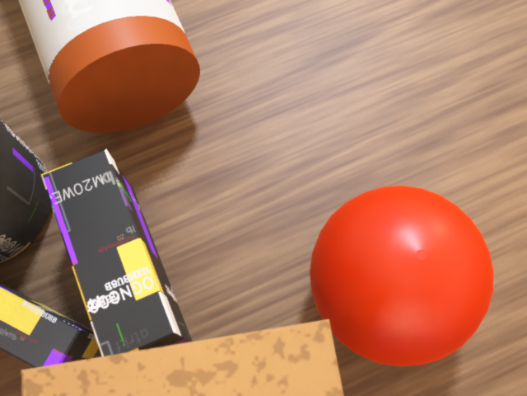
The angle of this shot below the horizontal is 72 deg.
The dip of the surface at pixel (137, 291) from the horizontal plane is 0 deg.
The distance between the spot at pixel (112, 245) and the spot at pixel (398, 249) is 0.11 metres.
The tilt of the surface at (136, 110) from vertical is 0 deg.
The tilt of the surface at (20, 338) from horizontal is 0 deg.
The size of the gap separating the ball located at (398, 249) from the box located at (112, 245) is 0.06 metres.
